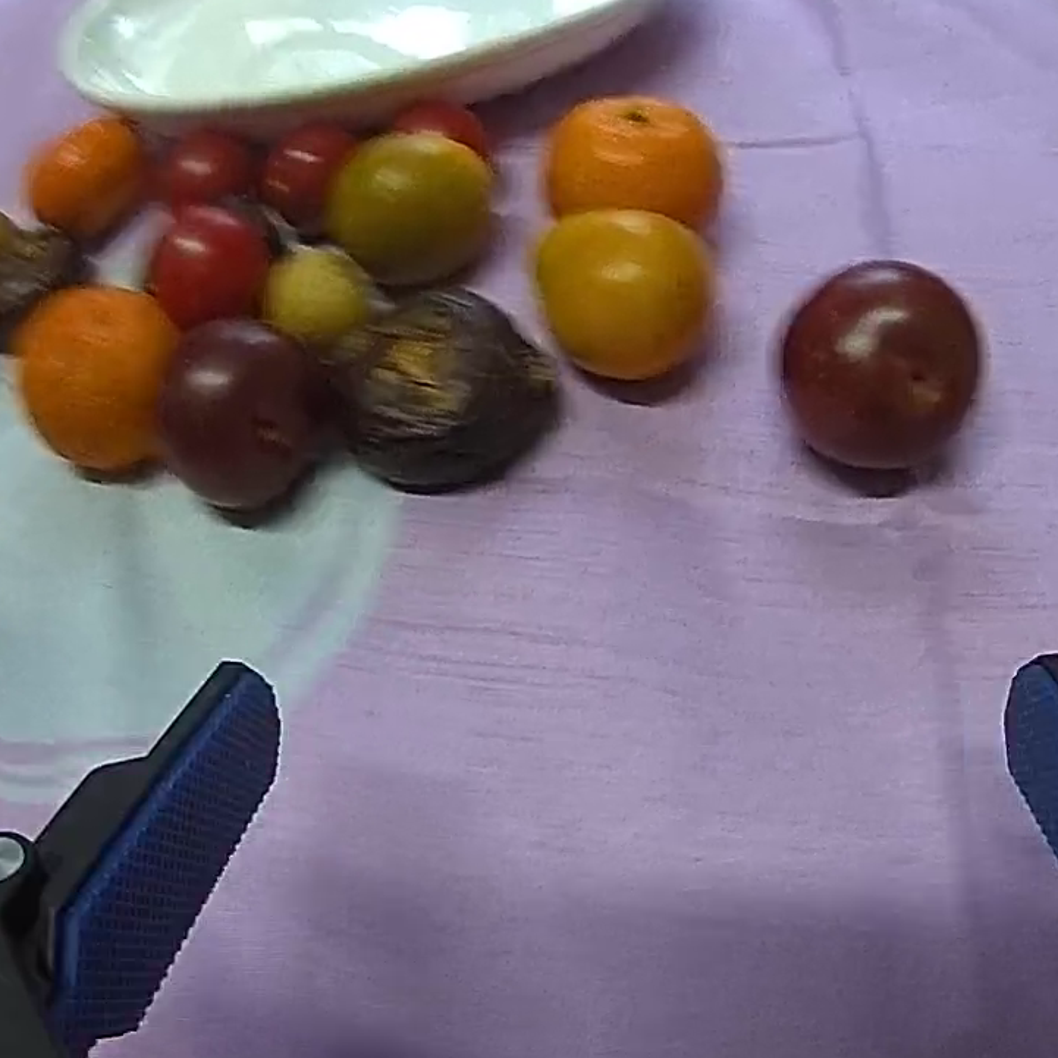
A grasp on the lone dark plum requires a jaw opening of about 4 cm.
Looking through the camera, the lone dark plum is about 16 cm away.
